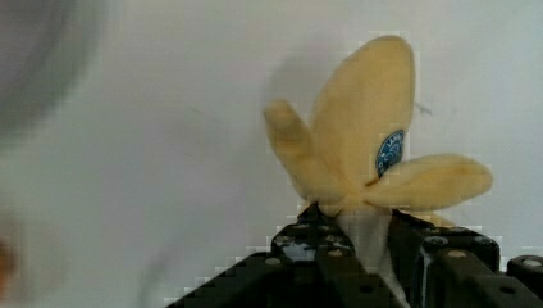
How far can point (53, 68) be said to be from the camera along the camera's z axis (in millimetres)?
214

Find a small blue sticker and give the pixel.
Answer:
(389,152)

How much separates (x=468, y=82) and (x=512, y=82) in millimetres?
23

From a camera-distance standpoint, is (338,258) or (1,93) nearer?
(338,258)

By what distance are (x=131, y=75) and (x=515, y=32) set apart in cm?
20.2

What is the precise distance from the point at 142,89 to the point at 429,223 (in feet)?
0.509

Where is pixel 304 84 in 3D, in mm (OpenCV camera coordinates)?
(13, -35, 207)

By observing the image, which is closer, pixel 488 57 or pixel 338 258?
pixel 338 258

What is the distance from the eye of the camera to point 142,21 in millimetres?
211

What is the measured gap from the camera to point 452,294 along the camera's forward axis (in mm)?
111

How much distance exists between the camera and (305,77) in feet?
0.680

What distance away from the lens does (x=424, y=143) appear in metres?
0.206

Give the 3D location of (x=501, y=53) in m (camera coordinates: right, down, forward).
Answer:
(0.114, -0.050, 0.204)

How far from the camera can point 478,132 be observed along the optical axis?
0.677 feet

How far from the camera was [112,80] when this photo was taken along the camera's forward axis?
0.696 ft

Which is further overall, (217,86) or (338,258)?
(217,86)

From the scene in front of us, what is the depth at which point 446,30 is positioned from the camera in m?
0.205
